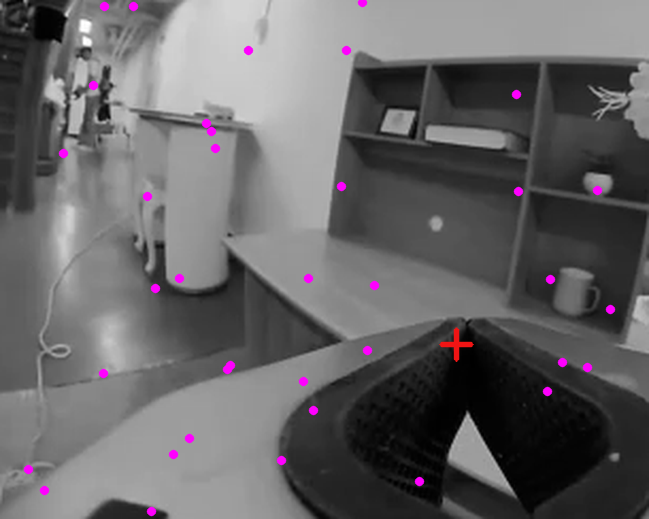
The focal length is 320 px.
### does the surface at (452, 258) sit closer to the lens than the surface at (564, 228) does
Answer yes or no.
no

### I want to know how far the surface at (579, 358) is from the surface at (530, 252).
around 0.706 m

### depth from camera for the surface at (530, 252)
around 0.649 m

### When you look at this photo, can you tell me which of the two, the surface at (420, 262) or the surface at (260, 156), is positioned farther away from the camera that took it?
the surface at (260, 156)

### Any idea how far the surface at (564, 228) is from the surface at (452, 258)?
around 0.335 m

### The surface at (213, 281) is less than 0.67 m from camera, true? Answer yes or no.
no

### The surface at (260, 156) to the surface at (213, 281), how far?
around 0.671 m

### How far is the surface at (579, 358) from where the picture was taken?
around 0.069 m

